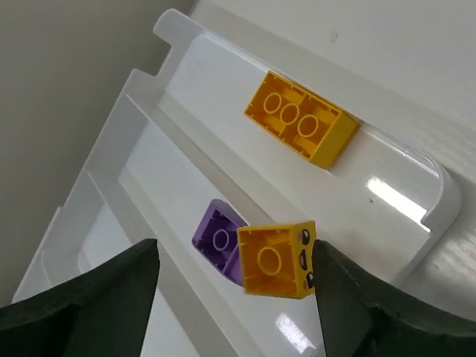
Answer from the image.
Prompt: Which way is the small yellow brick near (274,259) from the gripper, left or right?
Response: right

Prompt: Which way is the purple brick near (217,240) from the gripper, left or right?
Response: left

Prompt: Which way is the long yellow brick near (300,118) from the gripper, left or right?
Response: right

